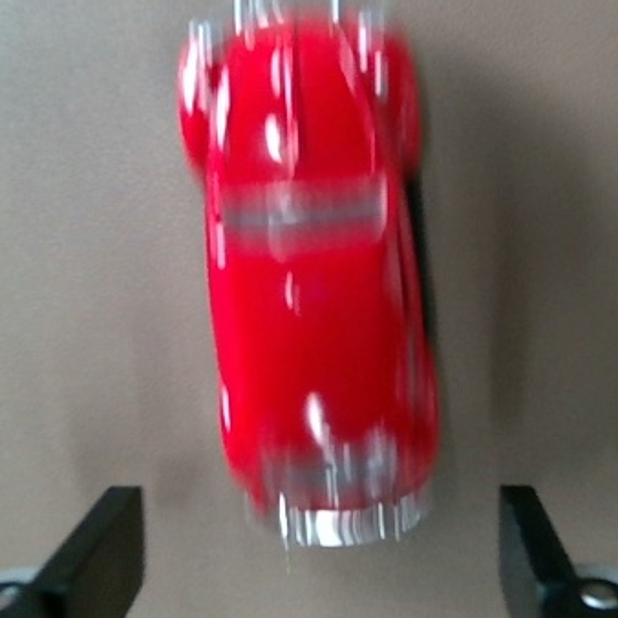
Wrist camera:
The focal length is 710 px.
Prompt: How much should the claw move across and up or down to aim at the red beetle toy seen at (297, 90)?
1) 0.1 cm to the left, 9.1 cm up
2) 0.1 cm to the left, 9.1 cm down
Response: 1) 0.1 cm to the left, 9.1 cm up

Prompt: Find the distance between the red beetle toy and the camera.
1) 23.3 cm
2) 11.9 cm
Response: 2) 11.9 cm

